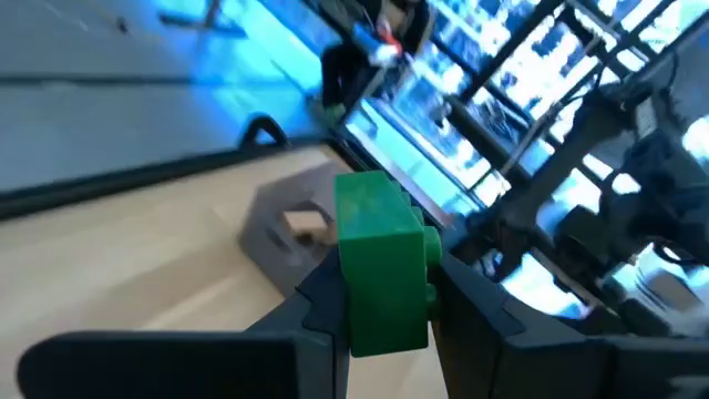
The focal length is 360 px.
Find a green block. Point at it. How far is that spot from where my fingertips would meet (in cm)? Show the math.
Where the fingertips would meet: at (391, 265), depth ≈ 11.0 cm
Green block: at (379, 261), depth ≈ 8.4 cm
Ahead = object depth - fingertip depth = 8.4 - 11.0 = -2.6 cm
Right of the fingertips ≈ -0.5 cm
Down from the fingertips ≈ -0.5 cm
Distance = √(ahead² + right² + down²) = √((-2.6)² + (-0.5)² + (-0.5)²) = 2.7 cm
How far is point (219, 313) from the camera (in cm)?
37.6
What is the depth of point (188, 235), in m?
0.420
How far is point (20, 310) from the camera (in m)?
0.278
